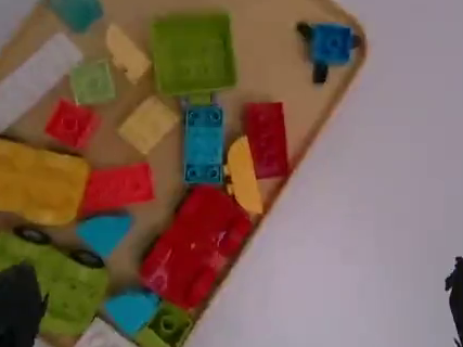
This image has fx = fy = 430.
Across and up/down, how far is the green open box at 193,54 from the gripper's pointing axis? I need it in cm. left 4.4 centimetres and down 2.6 centimetres
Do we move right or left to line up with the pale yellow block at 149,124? left
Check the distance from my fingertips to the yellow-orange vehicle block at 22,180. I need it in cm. 30.0 centimetres
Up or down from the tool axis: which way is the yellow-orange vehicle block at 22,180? down
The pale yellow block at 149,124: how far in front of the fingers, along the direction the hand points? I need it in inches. 9.9 inches
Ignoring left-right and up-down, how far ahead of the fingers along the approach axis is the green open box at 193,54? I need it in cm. 27.1 centimetres
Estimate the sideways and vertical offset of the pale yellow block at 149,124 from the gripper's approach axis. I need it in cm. left 8.2 centimetres and down 8.0 centimetres
